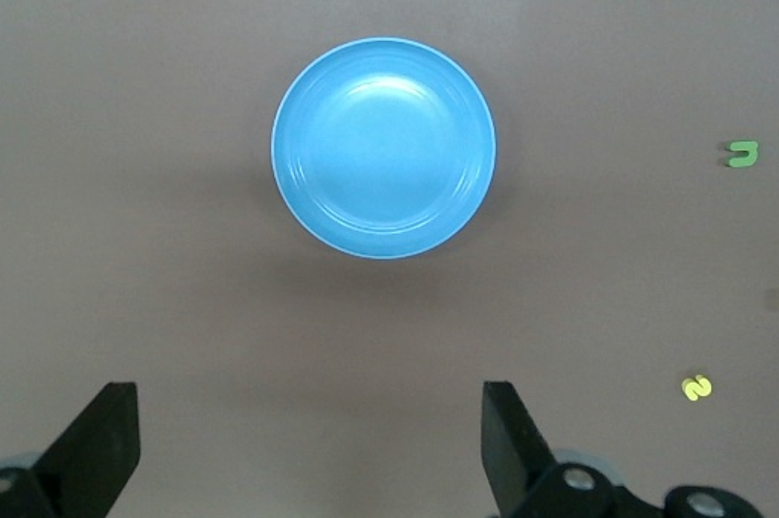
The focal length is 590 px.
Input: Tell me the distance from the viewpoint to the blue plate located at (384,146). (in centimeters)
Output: 53.2
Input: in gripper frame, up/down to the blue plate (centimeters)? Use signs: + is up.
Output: 5.4
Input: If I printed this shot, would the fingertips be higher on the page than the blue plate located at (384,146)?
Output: no
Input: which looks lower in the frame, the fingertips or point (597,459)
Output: point (597,459)
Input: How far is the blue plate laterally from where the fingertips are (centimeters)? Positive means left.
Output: -4.3
